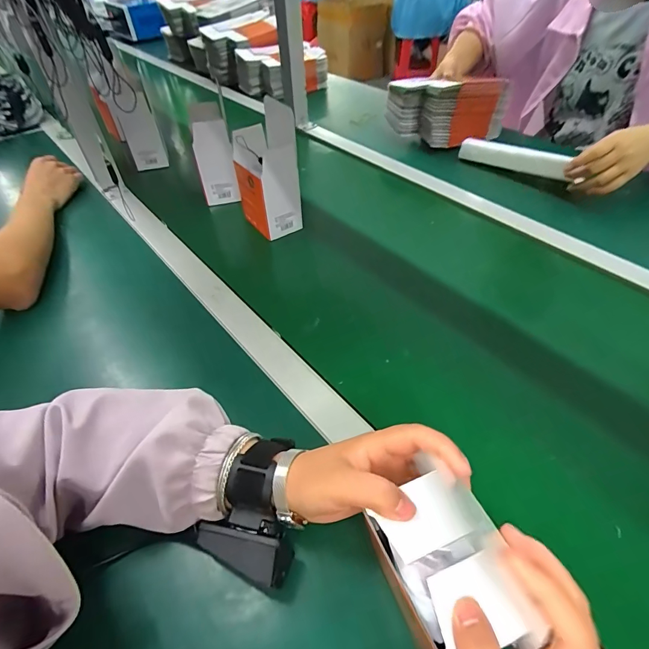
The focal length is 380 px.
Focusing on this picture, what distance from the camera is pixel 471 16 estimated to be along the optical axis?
0.888m

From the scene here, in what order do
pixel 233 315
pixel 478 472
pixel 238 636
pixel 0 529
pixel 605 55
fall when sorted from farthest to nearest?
1. pixel 605 55
2. pixel 233 315
3. pixel 478 472
4. pixel 238 636
5. pixel 0 529

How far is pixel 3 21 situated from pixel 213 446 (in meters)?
0.572

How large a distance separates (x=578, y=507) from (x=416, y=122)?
2.365 ft

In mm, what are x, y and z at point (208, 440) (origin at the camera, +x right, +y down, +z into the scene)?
(-87, 88, 289)

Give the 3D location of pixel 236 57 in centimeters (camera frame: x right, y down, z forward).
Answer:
(-24.0, -73.0, 105.2)

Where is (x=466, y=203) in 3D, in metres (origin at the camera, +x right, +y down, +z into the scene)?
(0.250, -0.214, 0.676)

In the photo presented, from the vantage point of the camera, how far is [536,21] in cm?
81.8

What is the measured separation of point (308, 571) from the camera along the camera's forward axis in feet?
0.984

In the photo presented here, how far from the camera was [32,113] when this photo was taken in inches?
36.28

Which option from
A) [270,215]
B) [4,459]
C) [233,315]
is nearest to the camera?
[4,459]

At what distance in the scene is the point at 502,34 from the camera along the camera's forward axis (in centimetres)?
85.3

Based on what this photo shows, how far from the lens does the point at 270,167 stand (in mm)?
547

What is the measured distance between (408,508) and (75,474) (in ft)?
0.747

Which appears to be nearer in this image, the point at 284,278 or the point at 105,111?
the point at 284,278

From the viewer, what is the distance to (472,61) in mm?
907

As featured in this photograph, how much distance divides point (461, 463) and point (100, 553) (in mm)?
283

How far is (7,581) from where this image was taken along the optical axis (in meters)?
0.193

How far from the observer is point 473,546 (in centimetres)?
21.5

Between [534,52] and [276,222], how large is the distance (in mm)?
756

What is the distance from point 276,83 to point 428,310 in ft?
2.641

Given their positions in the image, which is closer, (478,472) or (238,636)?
(238,636)
